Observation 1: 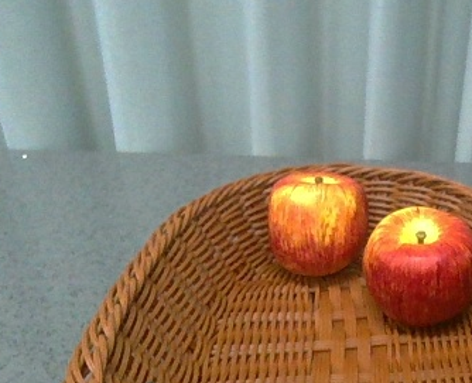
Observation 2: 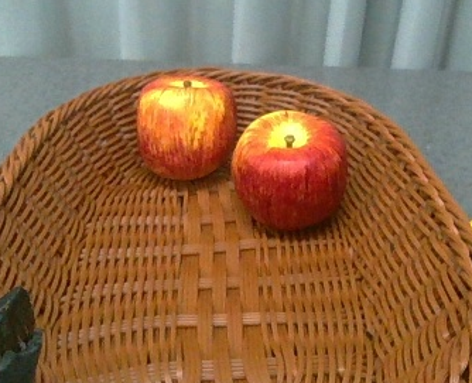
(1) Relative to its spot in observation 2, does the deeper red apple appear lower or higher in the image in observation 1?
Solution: lower
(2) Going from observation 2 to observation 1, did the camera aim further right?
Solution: no
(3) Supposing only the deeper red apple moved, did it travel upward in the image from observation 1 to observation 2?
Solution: yes
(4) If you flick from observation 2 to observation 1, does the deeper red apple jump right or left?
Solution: right
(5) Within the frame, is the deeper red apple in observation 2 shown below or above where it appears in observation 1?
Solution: above
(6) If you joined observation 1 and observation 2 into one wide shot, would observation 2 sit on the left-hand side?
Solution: no
